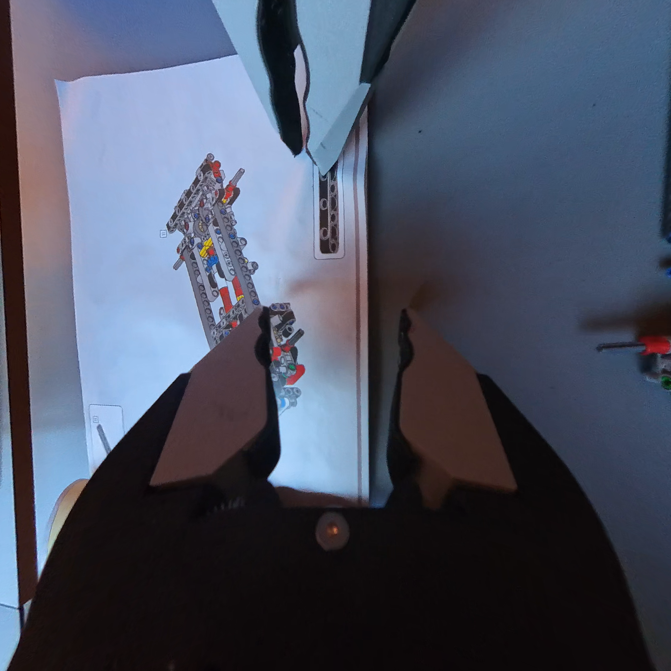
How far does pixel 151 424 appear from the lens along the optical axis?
0.242 feet

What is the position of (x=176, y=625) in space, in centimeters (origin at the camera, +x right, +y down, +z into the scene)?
(-2.3, 4.1, 4.0)

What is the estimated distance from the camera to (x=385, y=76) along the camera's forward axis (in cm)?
14.9

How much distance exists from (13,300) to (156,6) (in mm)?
217

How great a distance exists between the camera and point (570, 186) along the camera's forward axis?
0.449 feet

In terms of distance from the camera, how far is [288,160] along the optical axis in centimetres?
15.9

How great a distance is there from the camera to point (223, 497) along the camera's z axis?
2.54 inches

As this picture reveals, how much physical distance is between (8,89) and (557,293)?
37.0cm

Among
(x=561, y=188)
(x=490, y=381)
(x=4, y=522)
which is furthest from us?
(x=4, y=522)

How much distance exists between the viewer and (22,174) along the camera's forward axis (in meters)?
0.20

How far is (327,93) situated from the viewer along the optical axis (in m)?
0.10

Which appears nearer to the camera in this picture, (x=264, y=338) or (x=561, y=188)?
(x=264, y=338)

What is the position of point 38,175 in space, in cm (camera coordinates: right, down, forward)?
(-20.4, -11.0, 19.3)

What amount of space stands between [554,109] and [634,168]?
4.6 centimetres

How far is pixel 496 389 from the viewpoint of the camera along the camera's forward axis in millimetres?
85

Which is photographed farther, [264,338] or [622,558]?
[622,558]

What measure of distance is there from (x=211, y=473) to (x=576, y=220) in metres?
0.18
